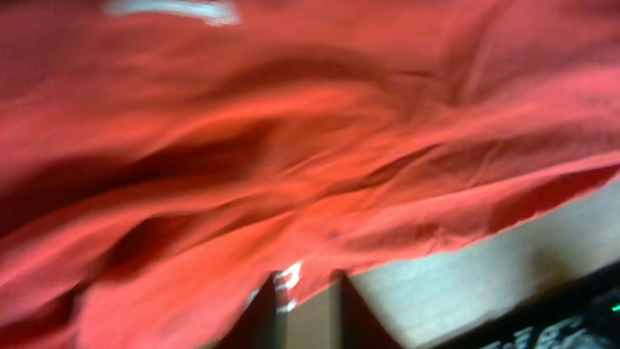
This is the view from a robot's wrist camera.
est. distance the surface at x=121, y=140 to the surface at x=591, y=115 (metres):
0.300
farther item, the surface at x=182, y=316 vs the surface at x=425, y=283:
surface at x=425, y=283
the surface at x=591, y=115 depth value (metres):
0.223
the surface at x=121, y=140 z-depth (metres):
0.145
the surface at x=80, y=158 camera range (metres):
0.145
